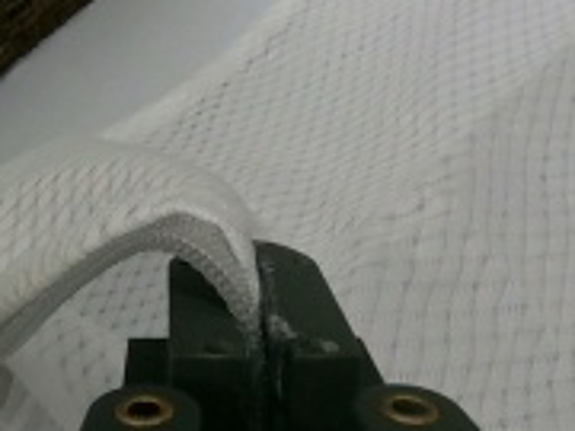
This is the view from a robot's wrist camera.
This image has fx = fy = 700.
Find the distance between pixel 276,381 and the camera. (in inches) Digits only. 3.3
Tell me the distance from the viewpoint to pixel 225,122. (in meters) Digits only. 0.281
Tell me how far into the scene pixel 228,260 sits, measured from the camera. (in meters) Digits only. 0.096
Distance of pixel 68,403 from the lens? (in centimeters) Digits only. 20.7
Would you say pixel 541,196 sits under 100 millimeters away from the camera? No.
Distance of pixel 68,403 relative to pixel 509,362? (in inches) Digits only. 5.2
